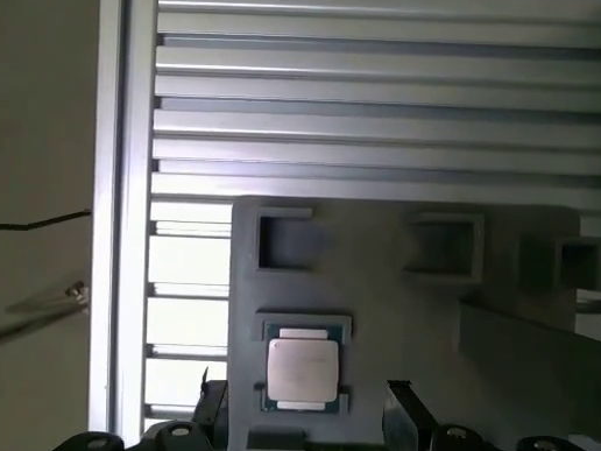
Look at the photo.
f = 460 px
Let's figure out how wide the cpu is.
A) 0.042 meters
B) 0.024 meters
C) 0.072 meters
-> A
